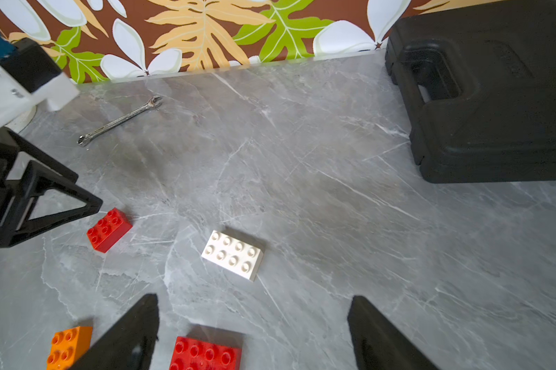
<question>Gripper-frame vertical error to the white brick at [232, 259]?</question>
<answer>4.3 inches down.</answer>
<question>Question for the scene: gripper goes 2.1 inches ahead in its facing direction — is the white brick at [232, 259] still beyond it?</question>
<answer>yes</answer>
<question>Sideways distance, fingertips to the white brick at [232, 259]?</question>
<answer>1.0 inches to the left.</answer>
